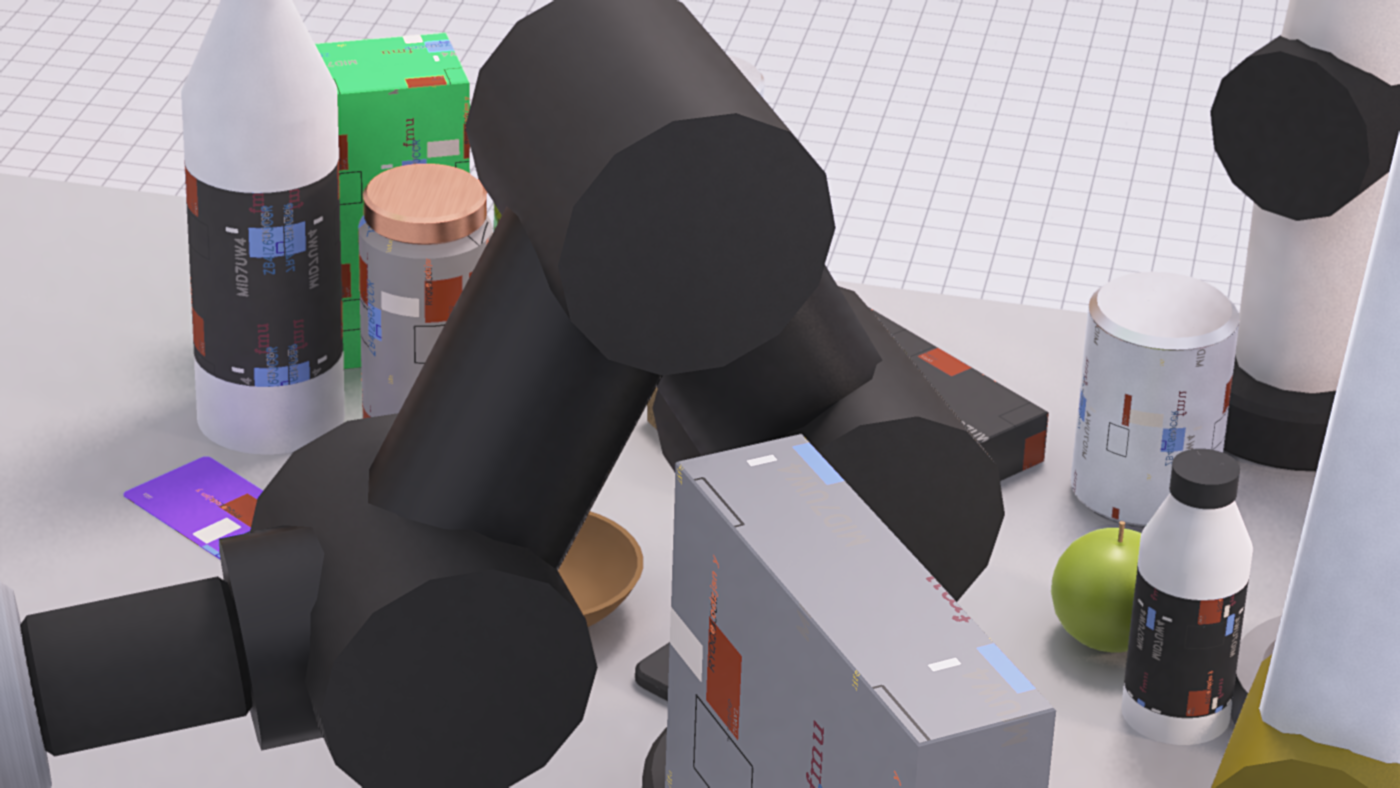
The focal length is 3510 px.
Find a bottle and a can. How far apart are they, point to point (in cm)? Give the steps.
Bottle: at (1189, 605), depth ≈ 155.6 cm
Can: at (1149, 388), depth ≈ 170.4 cm
Offset across the image ≈ 9.6 cm
Depth offset = 170.4 - 155.6 = 14.8 cm
Total distance = sqrt(offset across the image^2 + depth offset^2) = sqrt(9.6^2 + 14.8^2) = 17.6 cm
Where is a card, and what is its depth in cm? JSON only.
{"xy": [200, 502], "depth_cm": 174.2}
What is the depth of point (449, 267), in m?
1.700
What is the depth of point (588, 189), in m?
1.255
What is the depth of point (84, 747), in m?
1.329
